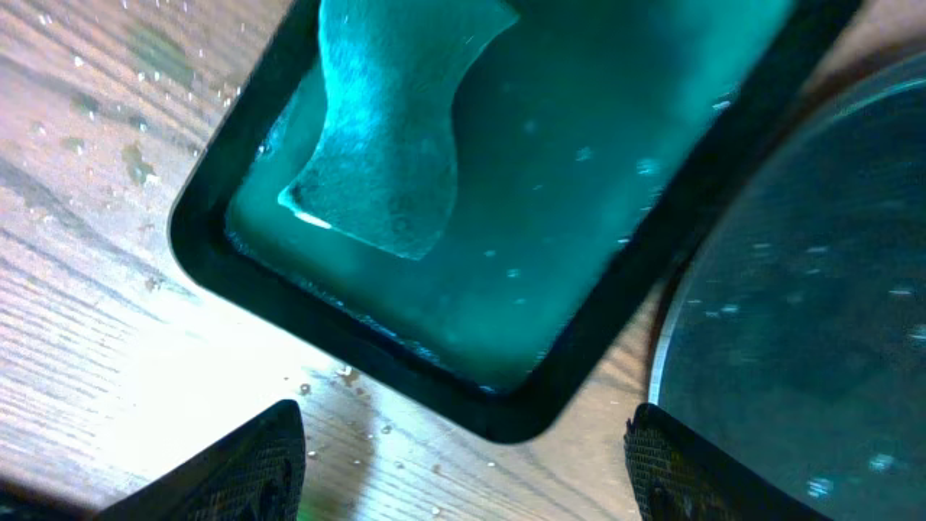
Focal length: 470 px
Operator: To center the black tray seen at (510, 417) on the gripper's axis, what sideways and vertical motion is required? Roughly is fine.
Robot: right by 2 centimetres, then down by 10 centimetres
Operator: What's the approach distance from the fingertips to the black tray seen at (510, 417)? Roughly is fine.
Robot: roughly 11 centimetres
